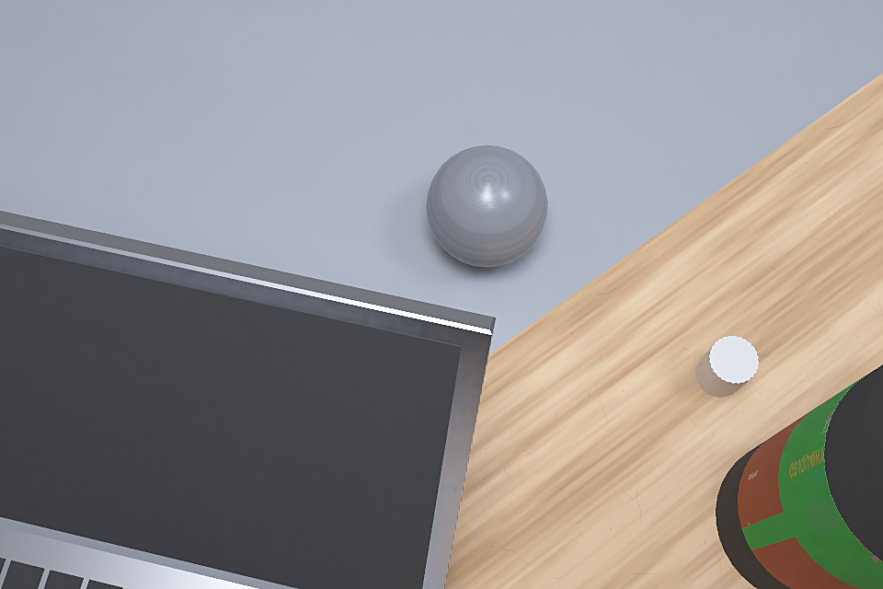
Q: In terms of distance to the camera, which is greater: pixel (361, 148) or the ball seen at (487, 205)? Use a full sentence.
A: Of pixel (361, 148) and the ball seen at (487, 205), the more distant from the viewpoint is pixel (361, 148).
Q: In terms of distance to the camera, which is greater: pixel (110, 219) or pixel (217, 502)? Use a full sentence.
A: Of pixel (110, 219) and pixel (217, 502), the more distant from the viewpoint is pixel (110, 219).
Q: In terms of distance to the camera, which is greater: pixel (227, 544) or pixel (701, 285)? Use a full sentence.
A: Of pixel (227, 544) and pixel (701, 285), the more distant from the viewpoint is pixel (701, 285).
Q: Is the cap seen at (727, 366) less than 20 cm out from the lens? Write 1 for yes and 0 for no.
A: 0
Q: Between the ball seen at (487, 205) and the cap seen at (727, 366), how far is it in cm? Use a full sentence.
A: The cap seen at (727, 366) and the ball seen at (487, 205) are 13.6 cm apart.
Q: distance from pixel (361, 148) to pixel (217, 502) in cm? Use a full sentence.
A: As the crow flies, pixel (361, 148) to pixel (217, 502) is 21.6 cm.
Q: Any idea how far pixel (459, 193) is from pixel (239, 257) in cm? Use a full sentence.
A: distance from pixel (459, 193) to pixel (239, 257) is roughly 12.8 cm
